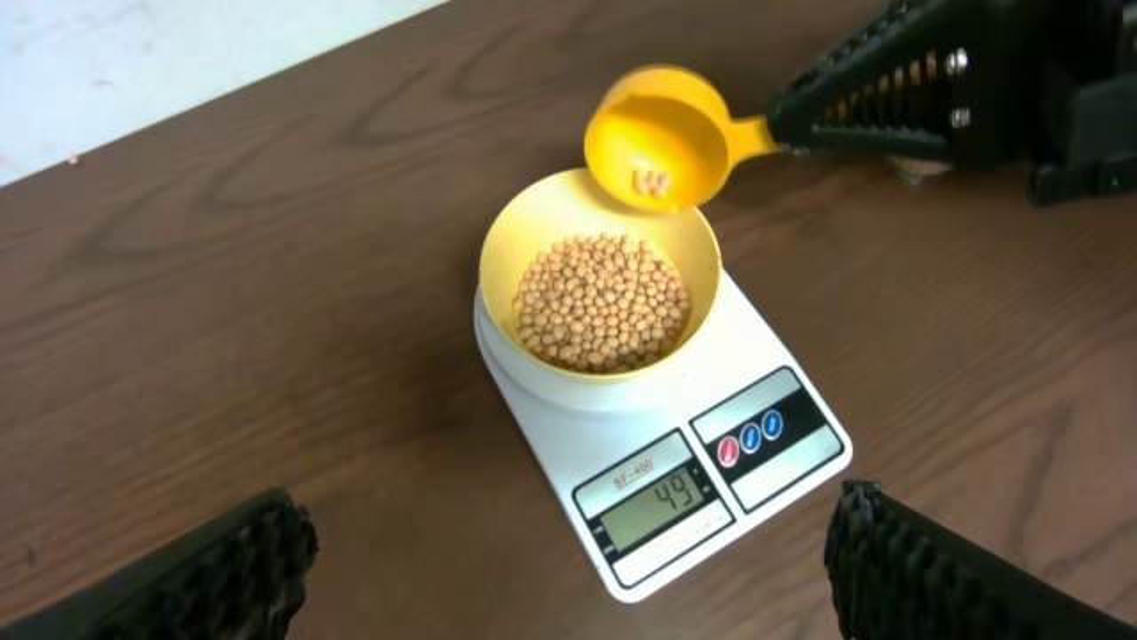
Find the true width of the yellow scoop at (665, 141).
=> Around 0.06 m, I'd say.
